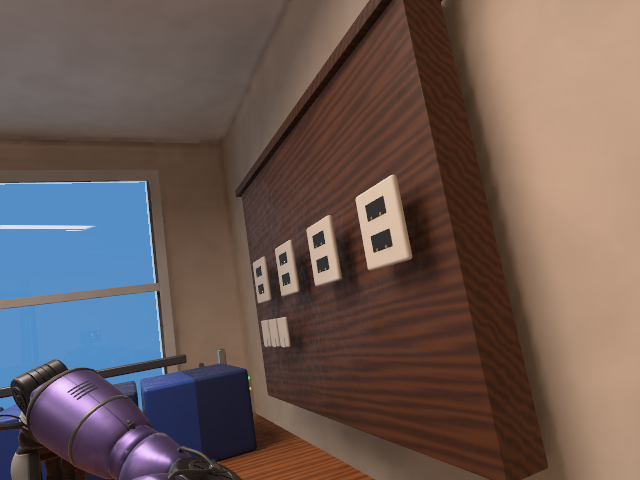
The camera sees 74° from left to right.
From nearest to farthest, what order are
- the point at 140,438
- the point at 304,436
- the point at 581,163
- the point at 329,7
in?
the point at 140,438 < the point at 581,163 < the point at 329,7 < the point at 304,436

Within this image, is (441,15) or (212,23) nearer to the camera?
(441,15)

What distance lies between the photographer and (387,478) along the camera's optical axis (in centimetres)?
228.6

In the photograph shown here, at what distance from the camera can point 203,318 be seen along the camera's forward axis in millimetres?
4663

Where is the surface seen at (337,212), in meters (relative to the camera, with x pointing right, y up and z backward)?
(0.085, 0.133, -2.045)

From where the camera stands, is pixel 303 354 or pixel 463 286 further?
pixel 303 354

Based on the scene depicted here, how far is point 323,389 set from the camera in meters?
2.351

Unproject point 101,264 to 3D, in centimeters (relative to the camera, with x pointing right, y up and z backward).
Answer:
(-222.5, -25.0, -430.8)

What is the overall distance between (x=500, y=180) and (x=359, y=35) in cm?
81.2

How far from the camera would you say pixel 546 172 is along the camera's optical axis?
4.301 ft

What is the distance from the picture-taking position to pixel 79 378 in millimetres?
781

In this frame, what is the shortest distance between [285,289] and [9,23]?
2.565m

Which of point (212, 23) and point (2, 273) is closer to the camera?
point (212, 23)

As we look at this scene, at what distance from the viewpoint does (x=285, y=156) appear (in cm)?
260.8

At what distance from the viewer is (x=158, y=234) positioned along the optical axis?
456.2 cm

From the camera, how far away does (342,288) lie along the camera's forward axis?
2.057 m

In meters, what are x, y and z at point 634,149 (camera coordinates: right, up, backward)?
(0.807, 0.232, -1.085)

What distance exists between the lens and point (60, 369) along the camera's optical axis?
84.9 centimetres

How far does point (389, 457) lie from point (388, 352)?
2.867ft

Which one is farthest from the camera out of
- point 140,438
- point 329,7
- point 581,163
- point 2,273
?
point 2,273

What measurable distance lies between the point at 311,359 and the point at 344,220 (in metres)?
0.943

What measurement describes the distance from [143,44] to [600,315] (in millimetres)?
3401

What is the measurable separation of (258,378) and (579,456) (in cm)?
358.2
